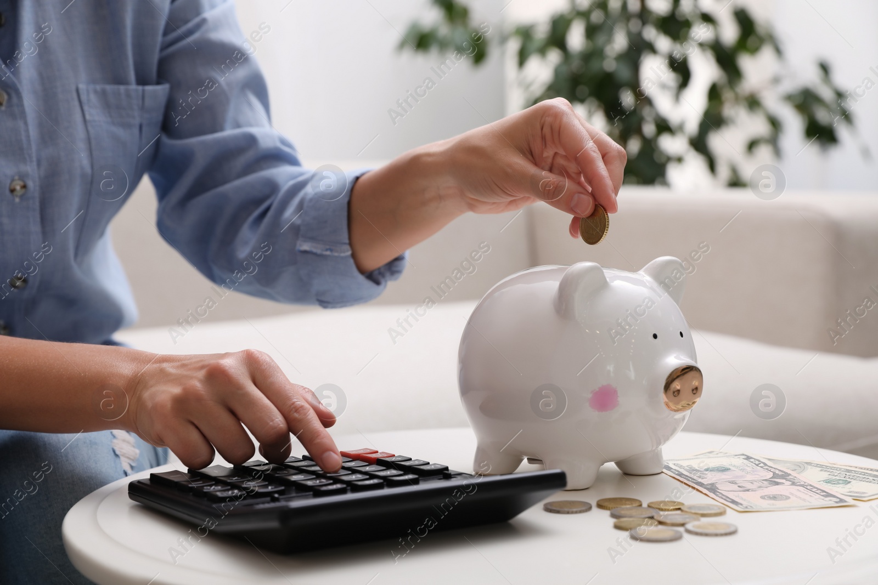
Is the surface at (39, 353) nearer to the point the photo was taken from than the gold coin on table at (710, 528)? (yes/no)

no

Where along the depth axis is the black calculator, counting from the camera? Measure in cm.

51.0

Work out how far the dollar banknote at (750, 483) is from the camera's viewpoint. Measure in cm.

61.2

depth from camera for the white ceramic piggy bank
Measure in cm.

60.6

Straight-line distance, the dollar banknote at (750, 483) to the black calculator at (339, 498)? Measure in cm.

21.5

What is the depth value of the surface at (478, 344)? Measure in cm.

63.7

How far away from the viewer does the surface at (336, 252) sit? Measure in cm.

81.8

